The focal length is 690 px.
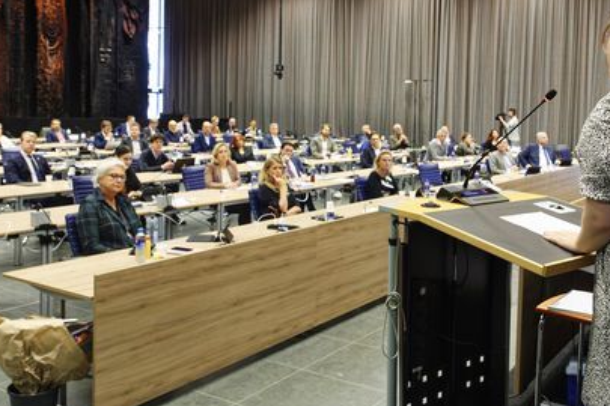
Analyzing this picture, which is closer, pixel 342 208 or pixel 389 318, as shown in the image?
pixel 389 318

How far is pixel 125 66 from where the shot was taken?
2070cm

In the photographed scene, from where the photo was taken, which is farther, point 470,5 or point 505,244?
point 470,5

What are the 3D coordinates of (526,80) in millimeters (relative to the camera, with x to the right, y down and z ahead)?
(5319, -2944, 16108)

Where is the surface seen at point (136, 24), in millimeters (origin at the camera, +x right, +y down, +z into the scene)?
(-5033, -5359, 20798)

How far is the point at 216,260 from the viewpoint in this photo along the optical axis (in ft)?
13.2

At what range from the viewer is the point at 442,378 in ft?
8.39

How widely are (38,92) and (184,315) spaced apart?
16447 mm

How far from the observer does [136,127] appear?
1488 cm

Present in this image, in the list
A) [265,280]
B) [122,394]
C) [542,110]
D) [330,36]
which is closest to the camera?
[122,394]

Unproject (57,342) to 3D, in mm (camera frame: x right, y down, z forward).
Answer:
(-1167, 655, 3448)

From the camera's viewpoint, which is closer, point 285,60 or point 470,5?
point 470,5

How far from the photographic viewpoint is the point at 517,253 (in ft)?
5.44

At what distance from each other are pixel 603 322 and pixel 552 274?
16 cm

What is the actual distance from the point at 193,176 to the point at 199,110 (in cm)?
1494

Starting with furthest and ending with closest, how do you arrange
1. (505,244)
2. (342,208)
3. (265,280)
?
(342,208), (265,280), (505,244)

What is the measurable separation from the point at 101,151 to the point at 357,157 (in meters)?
4.39

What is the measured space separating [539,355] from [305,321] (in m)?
2.05

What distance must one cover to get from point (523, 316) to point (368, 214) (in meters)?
1.88

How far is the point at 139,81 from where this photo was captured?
2132 centimetres

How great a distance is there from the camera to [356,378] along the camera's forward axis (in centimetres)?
420

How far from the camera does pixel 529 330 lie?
3823 millimetres

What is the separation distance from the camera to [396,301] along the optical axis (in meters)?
2.30
